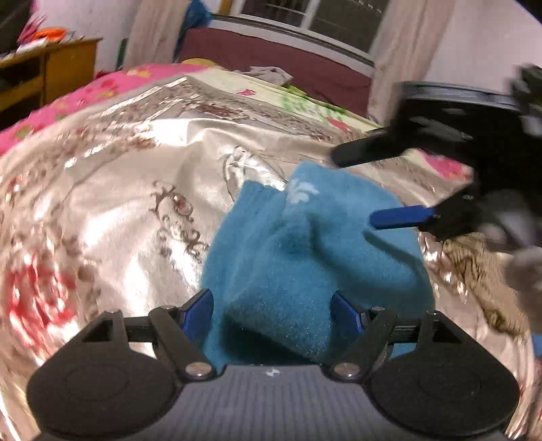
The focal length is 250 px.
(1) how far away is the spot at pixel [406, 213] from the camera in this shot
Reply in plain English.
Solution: The estimated depth of the spot at pixel [406, 213] from the camera is 19.6 cm.
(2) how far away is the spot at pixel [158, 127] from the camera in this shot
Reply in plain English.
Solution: The estimated depth of the spot at pixel [158, 127] from the camera is 37.3 cm.
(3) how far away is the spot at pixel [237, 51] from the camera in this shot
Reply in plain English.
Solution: The estimated depth of the spot at pixel [237, 51] from the camera is 156.4 cm.
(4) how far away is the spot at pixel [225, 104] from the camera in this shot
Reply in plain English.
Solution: The estimated depth of the spot at pixel [225, 104] from the camera is 63.3 cm.
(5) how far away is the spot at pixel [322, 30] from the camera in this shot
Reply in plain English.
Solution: The estimated depth of the spot at pixel [322, 30] from the camera is 161.0 cm.
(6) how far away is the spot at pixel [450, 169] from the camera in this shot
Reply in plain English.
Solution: The estimated depth of the spot at pixel [450, 169] from the camera is 100.2 cm.
